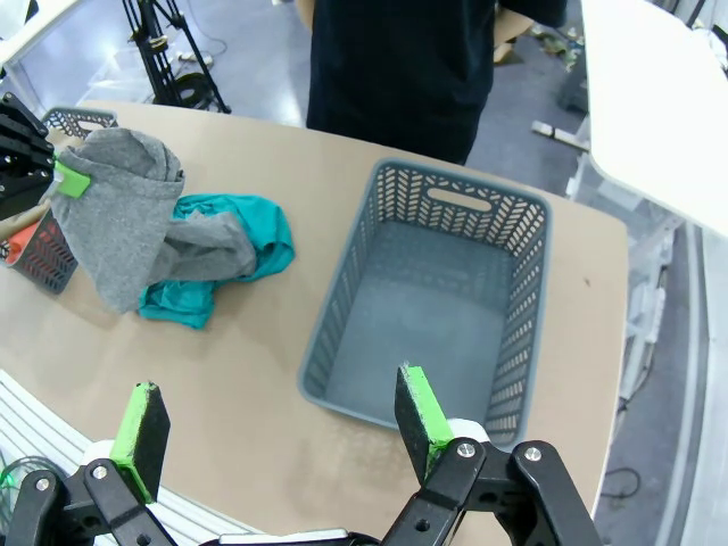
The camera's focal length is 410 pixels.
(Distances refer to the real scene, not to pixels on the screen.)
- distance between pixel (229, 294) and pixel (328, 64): 16.1 inches
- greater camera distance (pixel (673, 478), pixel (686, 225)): Pixel (686, 225)
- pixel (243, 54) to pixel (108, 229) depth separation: 71.9 inches
